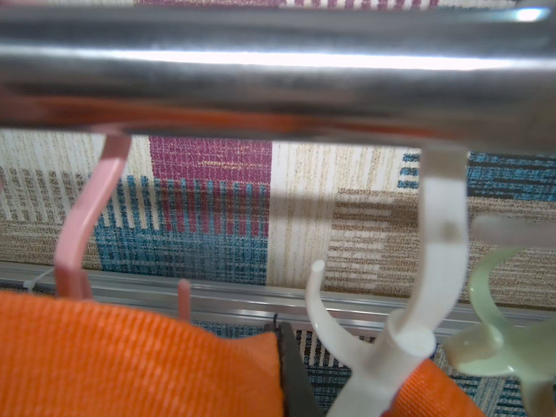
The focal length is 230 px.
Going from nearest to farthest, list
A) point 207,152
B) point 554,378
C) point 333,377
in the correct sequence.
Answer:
point 554,378
point 207,152
point 333,377

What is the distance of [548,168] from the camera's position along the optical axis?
0.26 metres

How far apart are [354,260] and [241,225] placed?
14.8 cm

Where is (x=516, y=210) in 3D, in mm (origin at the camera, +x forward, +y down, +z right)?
(276, 2, 280)

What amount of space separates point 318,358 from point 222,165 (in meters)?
0.29

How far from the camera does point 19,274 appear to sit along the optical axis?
268mm

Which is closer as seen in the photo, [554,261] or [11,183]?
[11,183]

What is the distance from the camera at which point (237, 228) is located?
286 millimetres

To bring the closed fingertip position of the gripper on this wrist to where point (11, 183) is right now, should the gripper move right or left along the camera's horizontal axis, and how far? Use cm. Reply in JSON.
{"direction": "left", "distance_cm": 30.9}

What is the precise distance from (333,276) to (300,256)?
0.05m

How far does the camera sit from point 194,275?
1.011 ft

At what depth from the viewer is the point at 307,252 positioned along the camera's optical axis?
0.965ft

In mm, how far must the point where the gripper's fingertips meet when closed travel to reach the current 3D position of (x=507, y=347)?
100

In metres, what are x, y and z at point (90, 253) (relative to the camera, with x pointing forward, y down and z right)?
(0.297, 0.053, -0.239)

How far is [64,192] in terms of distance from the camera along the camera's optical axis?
0.27 m

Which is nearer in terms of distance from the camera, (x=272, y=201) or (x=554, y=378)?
(x=554, y=378)

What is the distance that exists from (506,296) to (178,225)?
1.419 ft

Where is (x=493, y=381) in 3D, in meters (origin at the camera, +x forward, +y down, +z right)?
(0.353, 0.239, 0.321)

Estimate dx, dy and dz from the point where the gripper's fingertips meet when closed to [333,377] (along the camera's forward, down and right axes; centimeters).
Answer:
(26.0, 18.8, 8.3)

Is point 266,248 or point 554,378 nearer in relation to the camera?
point 554,378

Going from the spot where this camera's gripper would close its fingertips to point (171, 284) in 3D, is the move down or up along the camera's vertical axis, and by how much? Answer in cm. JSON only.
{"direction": "down", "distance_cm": 3.5}

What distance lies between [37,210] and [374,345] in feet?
1.25

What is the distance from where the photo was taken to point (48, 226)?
286 millimetres

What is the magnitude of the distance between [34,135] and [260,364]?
0.34 m

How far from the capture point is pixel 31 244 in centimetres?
29.4

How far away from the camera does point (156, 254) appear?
0.30m

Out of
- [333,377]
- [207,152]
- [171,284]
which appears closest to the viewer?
[207,152]
